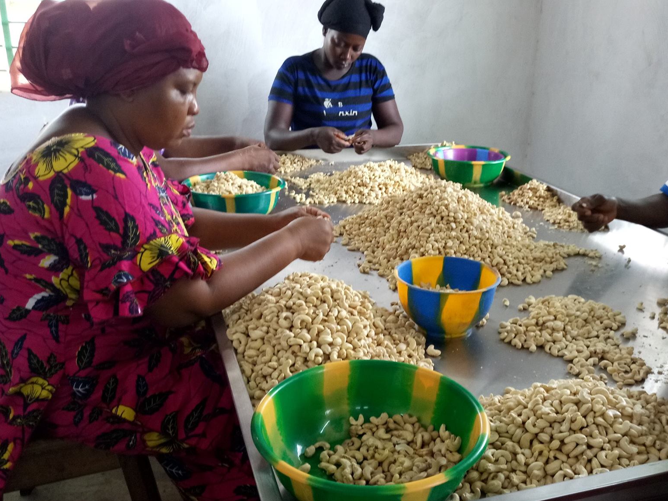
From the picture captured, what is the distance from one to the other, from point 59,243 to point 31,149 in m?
0.21

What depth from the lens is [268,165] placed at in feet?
8.65

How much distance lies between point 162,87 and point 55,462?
35.2 inches

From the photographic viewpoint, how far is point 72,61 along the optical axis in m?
1.24

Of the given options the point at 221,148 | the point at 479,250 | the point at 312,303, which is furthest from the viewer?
the point at 221,148

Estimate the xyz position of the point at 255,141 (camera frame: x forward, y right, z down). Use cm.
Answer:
(295, -37, -52)

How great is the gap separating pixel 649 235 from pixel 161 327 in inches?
57.6

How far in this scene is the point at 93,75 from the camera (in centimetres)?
125

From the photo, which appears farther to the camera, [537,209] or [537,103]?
[537,103]

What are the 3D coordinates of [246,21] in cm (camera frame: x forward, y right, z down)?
(384, -53, -142)

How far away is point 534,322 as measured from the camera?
1.37 meters

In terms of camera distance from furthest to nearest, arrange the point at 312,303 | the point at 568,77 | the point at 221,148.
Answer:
the point at 568,77, the point at 221,148, the point at 312,303

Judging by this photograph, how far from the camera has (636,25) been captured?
3.51 meters

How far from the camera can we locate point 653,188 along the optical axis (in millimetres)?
3427

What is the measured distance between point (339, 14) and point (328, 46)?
20cm

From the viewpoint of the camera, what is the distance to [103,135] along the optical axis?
130 cm

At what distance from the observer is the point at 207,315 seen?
4.17 ft

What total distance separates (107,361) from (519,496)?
0.97 m

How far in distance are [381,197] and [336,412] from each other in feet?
4.59

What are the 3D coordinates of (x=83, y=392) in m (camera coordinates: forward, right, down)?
(1.39, -0.56, 0.32)

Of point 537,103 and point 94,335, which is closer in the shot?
point 94,335

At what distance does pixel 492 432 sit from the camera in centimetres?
98

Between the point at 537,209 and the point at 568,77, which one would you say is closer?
the point at 537,209
